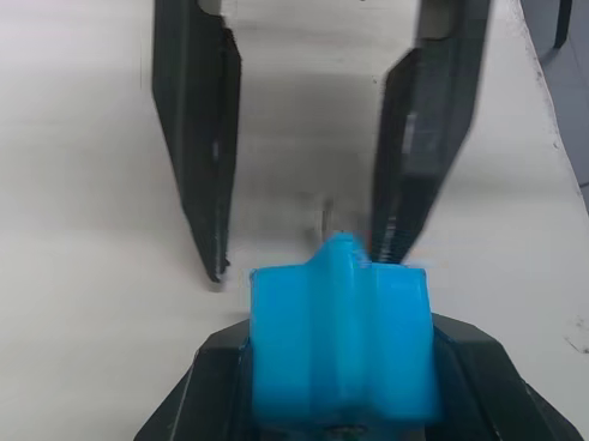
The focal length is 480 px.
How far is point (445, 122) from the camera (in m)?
0.09
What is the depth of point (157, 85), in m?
0.09
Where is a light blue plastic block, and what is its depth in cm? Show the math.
Location: (341, 330)
Opposite edges: (340, 234), (347, 425)
Span in pixels = sqrt((347 - 340)^2 + (425 - 234)^2) = 191 px
Real span ≈ 3.1 cm
Distance from the camera = focal length * real span / span in pixels = 480 * 3.1 / 191 = 7.8 cm
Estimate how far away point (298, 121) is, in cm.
13.3
